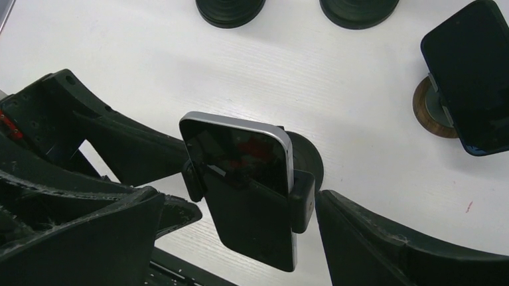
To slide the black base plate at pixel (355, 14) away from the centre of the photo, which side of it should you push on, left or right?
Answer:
left
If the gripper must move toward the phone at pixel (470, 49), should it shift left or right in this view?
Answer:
right
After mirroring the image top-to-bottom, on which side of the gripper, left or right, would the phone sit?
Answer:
right
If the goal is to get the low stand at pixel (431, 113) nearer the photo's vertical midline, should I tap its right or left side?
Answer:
right
